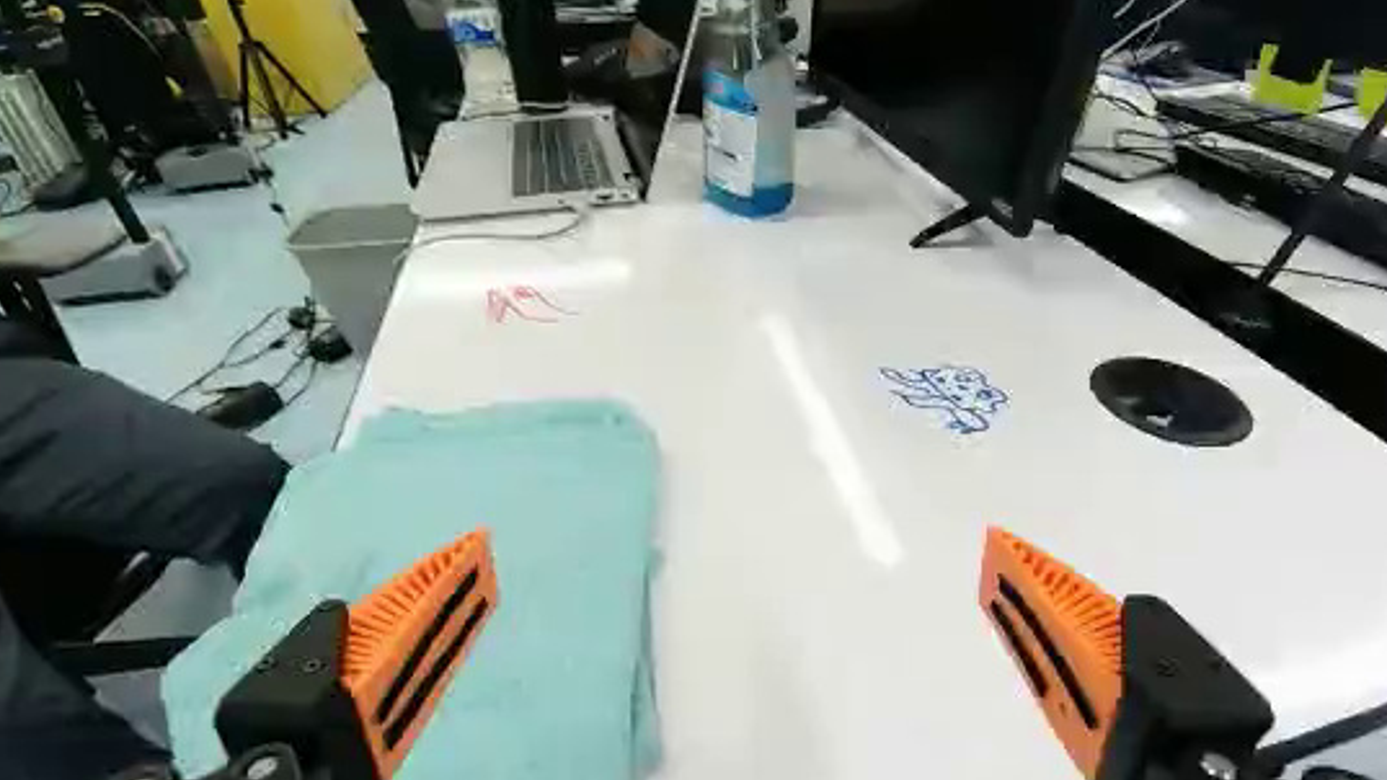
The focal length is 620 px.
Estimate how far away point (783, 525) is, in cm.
31.0
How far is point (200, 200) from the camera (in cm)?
274.9
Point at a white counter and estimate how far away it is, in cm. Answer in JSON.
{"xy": [807, 672], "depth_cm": 25.0}
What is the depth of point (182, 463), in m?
0.66
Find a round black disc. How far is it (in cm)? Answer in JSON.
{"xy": [1173, 401], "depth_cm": 38.4}
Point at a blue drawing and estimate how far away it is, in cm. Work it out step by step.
Position in the image: (941, 396)
Edge pixels: (894, 401), (1008, 401)
Apparent size = 1008 - 894 = 114 px
True size ~ 7.2 cm
Depth = focal length * true size / apparent size = 620 * 7.2 / 114 = 39.2 cm
